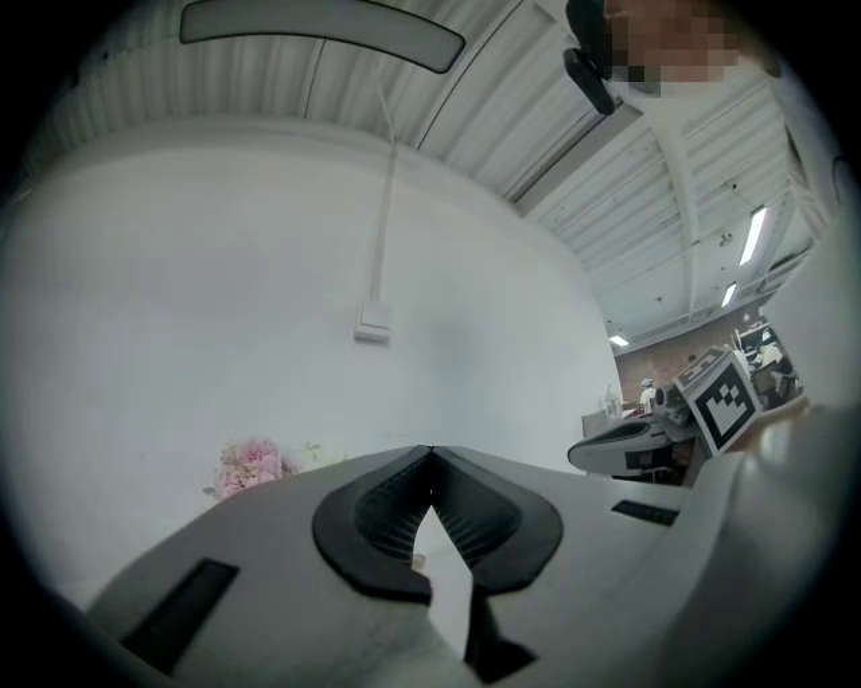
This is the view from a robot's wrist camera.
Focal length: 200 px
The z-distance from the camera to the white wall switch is 18.3 inches.
